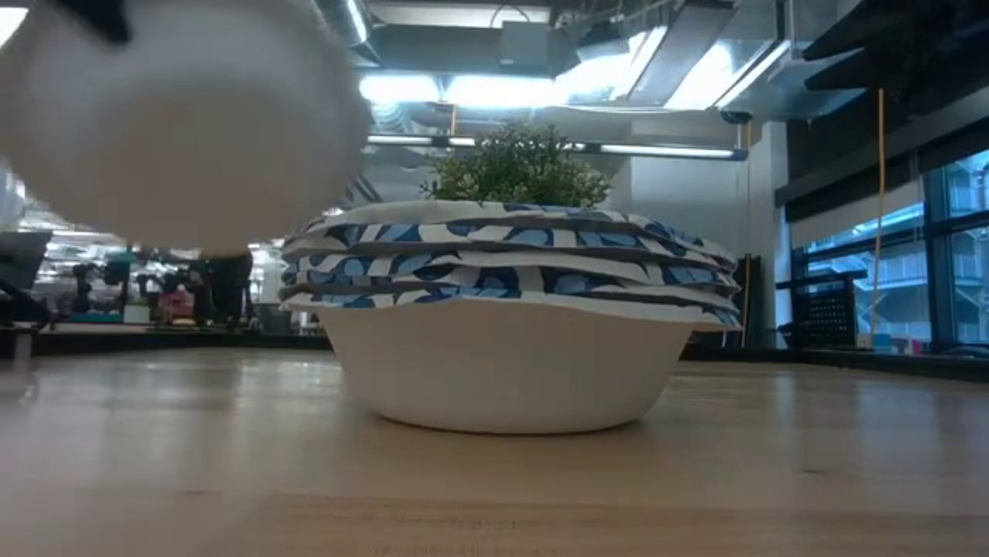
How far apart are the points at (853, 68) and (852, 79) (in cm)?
1.3
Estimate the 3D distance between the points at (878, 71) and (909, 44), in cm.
3.0
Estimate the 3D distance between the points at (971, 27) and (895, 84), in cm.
5.9
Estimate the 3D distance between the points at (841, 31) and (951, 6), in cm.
7.1
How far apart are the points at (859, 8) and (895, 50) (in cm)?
6.8
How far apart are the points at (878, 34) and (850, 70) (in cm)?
5.4
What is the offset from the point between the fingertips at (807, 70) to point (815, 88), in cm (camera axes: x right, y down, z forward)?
1.3, 1.3, 1.0
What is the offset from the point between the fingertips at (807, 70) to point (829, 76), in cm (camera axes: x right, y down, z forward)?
2.4, 0.3, 0.6
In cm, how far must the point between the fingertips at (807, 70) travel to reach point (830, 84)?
2.5
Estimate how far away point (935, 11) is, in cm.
41.7
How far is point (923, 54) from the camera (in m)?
0.435
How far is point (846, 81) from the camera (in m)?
0.458
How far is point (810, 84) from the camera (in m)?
0.472
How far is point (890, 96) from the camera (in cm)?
49.8
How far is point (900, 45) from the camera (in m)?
0.452
